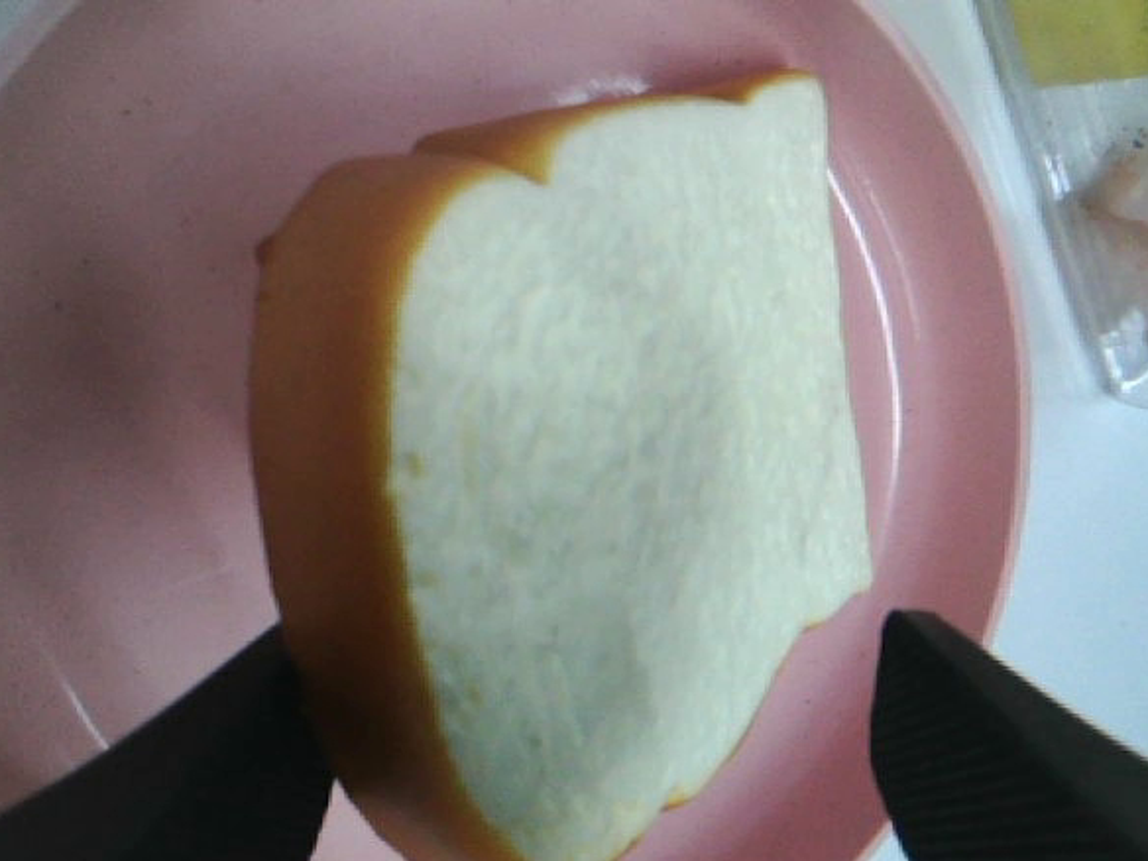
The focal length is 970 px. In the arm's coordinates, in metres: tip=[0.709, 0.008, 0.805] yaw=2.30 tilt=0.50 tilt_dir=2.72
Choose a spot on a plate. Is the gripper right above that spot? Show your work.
Plate: pixel (158, 132)
Where the gripper would land: (431, 544)
Gap right in the picture ≈ -0.042 m
Gap up in the picture ≈ 0.070 m
Picture right, in the arm's axes = (cos(yaw), sin(yaw)) = (cos(2.30), sin(2.30)) = (-0.666, 0.746)
Picture up, in the arm's axes = (-sin(yaw), cos(yaw)) = (-0.746, -0.666)
Move = gap right × picture right + gap up × picture up = -0.042 × (-0.666, 0.746) + 0.070 × (-0.746, -0.666) = (-0.024, -0.078) m
New position = tip + move = (0.709, 0.008) + (-0.024, -0.078) = (0.685, -0.070) m
Distance to move = √((-0.024)² + (-0.078)²) = 0.082 m
Lined up (within 0.02 m)? 0.082 ≥ 0.02, so no
